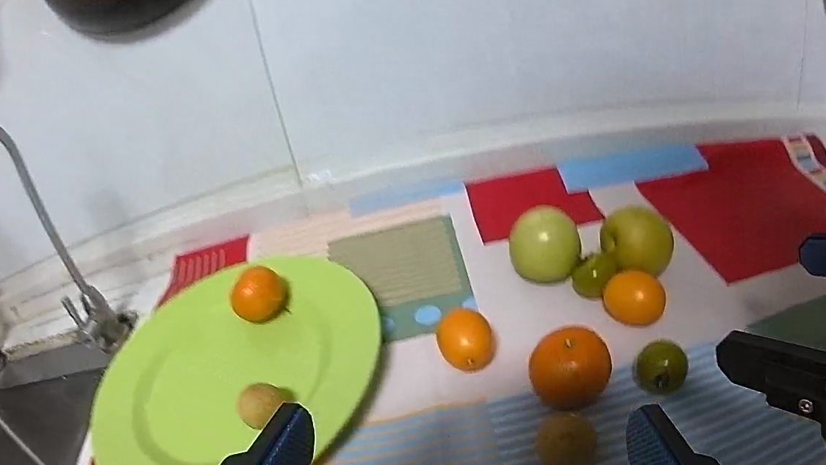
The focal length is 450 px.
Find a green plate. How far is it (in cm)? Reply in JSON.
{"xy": [166, 423], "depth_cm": 23.4}
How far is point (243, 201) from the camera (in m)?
0.382
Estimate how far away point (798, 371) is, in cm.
9.8
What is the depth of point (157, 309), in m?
0.323
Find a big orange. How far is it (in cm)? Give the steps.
Location: (570, 366)
Edges: (530, 381), (609, 354)
Span in the image = √((609 - 530)² + (381 - 354)²) = 83 px
Actual span ≈ 4.1 cm
Distance = focal length × actual span / span in the image = 450 × 4.1 / 83 = 22.2 cm
